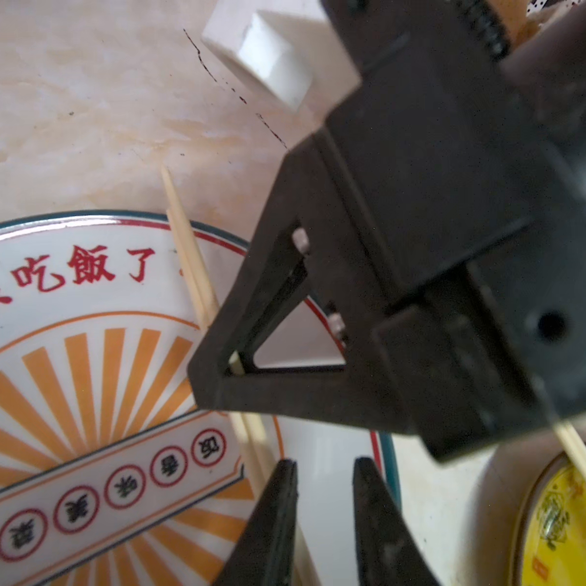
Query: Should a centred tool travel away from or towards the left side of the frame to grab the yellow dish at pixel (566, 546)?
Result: away from
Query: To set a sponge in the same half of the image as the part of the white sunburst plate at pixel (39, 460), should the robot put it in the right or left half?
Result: left
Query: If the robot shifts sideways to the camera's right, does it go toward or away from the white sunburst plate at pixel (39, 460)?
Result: away from
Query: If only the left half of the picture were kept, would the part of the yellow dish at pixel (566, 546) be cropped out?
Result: yes
